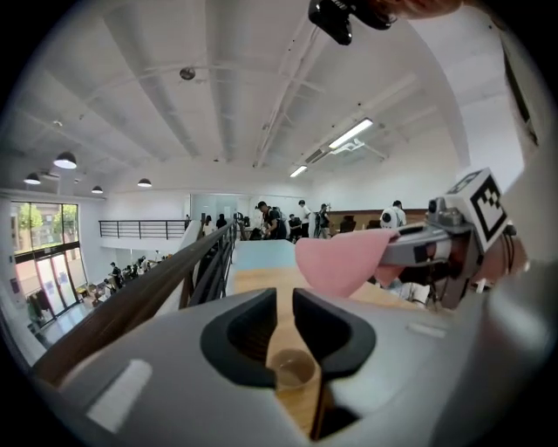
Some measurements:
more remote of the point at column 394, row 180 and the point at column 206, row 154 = The point at column 206, row 154.
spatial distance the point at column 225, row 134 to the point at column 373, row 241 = 4.58 m.
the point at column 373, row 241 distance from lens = 0.15 m.
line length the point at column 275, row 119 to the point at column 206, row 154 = 3.53 m.
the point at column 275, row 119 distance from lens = 2.53 m.
